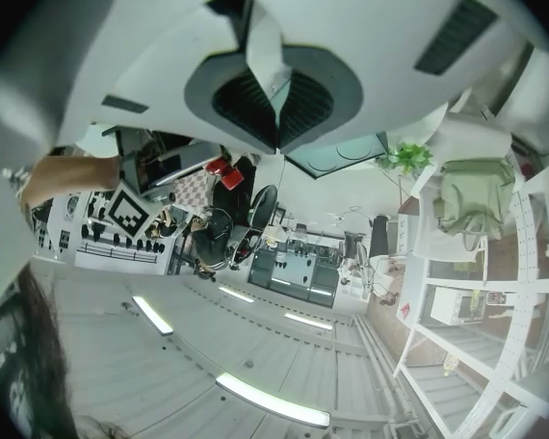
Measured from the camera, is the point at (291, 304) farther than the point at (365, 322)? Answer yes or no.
yes
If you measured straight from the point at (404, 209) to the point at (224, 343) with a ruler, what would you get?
3.27 m
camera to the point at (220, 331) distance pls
2.38 m
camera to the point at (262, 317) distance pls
3.13 m
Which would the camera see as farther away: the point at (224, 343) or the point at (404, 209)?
the point at (224, 343)
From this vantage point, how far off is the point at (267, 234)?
2.73 m
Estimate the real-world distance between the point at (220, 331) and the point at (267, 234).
2.22 m
